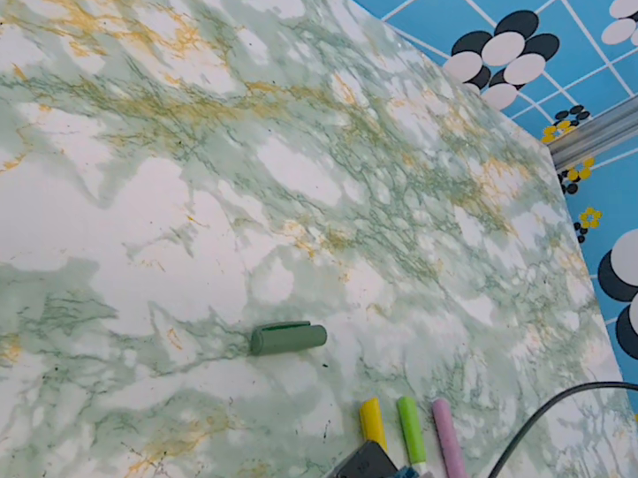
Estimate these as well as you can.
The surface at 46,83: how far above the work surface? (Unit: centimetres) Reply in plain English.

Its height is 0.0cm.

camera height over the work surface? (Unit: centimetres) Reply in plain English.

It's 27.2cm up.

